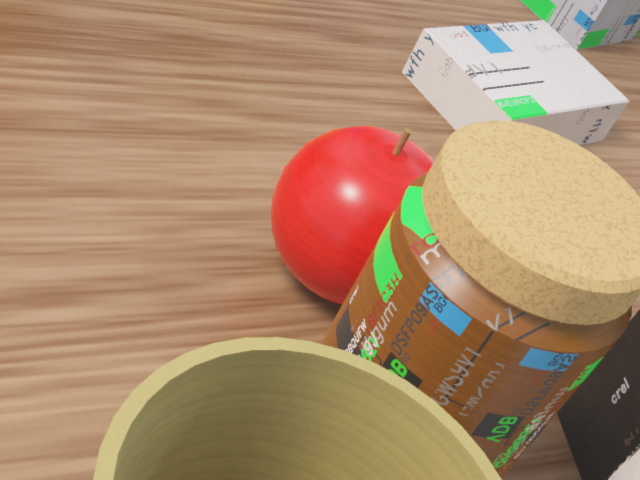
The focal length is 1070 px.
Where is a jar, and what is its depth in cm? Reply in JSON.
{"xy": [499, 281], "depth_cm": 24.3}
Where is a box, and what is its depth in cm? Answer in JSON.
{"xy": [513, 79], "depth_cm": 49.9}
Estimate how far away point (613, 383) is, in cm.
35.8
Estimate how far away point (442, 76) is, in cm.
50.0
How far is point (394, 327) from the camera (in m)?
0.27
